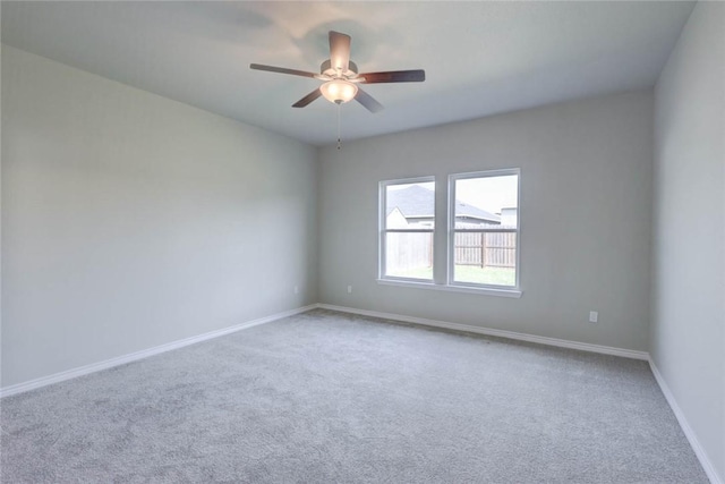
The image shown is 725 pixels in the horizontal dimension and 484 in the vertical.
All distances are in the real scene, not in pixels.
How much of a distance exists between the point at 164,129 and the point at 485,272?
13.6 ft

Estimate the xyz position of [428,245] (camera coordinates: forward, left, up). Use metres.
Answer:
(4.80, -0.95, -0.05)

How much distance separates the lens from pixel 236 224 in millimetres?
4410

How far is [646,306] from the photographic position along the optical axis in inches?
133

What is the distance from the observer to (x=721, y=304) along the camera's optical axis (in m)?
1.71

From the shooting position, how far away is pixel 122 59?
2.82 metres

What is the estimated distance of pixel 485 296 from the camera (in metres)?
4.29

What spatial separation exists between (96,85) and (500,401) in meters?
4.45

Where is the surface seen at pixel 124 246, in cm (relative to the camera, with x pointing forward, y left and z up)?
(331, 237, -4)

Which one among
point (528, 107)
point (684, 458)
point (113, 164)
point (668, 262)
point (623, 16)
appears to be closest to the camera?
point (684, 458)

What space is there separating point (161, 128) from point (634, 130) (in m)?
4.96

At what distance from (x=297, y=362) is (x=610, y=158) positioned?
3.88 meters

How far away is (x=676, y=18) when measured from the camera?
2246 millimetres

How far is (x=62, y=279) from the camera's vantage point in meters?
2.92

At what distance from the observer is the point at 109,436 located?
6.90ft

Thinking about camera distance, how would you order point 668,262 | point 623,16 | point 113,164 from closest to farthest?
1. point 623,16
2. point 668,262
3. point 113,164

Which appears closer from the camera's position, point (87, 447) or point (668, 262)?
point (87, 447)

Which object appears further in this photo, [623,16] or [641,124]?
[641,124]

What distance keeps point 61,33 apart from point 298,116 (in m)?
2.25

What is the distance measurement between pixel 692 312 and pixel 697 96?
136cm

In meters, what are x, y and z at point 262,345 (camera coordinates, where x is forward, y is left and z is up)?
(3.81, 1.14, -1.18)

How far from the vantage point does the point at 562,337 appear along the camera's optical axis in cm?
381

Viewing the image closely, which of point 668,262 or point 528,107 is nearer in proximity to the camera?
point 668,262
